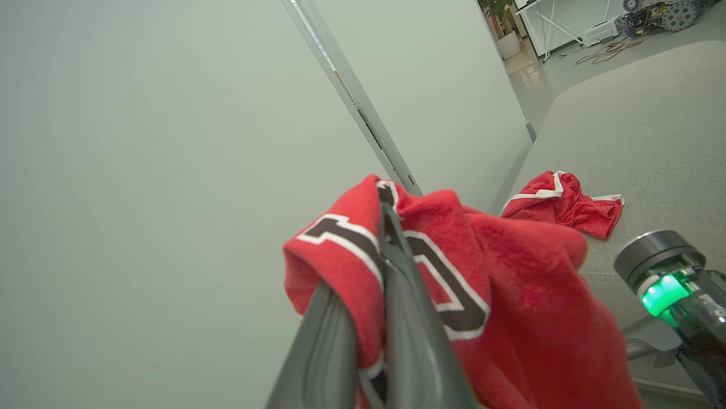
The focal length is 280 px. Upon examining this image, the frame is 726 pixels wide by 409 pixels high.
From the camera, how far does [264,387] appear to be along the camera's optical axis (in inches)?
20.06

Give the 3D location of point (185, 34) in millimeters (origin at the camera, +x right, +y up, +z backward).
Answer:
(-335, 300, -502)

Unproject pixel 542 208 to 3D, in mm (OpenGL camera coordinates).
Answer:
(333, -26, -508)

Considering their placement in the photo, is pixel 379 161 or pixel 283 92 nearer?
pixel 283 92

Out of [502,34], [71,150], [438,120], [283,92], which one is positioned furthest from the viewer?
[502,34]

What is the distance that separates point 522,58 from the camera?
4.363 m

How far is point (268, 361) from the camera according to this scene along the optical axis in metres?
0.524

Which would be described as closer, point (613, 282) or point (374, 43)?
point (613, 282)

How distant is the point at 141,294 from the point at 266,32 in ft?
1.882

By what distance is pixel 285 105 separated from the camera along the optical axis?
2.049 ft

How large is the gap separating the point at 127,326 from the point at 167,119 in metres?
0.340

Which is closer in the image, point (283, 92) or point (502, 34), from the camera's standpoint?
point (283, 92)

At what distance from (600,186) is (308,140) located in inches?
24.72

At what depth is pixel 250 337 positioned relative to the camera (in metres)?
0.511

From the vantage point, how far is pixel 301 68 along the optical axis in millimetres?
663

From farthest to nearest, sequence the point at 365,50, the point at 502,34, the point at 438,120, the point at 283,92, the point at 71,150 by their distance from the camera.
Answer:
the point at 502,34
the point at 438,120
the point at 365,50
the point at 283,92
the point at 71,150

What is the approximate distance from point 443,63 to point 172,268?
107.2 centimetres

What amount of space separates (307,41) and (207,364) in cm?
72.4

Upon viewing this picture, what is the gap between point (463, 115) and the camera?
3.559 ft

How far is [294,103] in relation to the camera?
0.639 meters

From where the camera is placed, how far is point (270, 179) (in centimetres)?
57.9

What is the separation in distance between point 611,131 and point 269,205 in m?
0.856

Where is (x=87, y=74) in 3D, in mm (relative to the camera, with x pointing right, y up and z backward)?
(-431, 187, -404)
